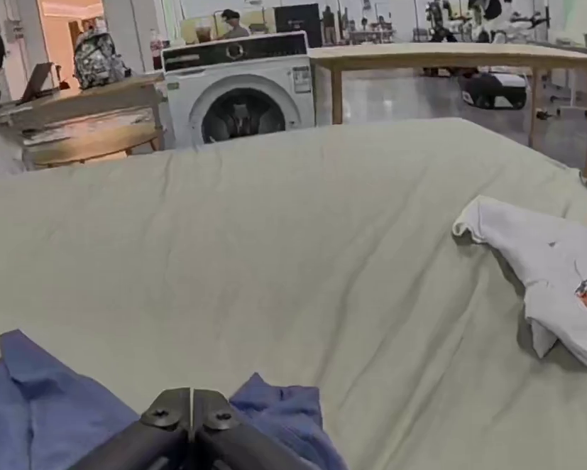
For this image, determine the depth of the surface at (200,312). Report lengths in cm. 44 centimetres
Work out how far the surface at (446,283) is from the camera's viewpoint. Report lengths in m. 0.46 metres
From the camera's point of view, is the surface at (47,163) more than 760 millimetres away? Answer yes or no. Yes
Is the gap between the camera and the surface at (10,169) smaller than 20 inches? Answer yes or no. No
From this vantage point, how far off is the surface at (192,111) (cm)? 155 centimetres
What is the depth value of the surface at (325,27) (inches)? 299 inches
